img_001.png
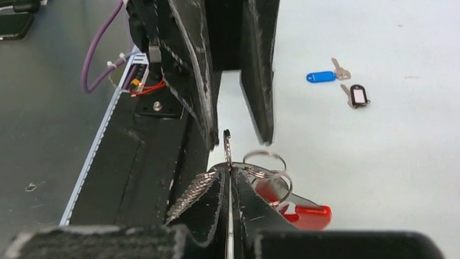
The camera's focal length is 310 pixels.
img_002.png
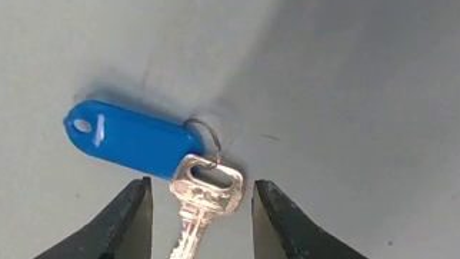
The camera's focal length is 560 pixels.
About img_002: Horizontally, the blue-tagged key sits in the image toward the left.
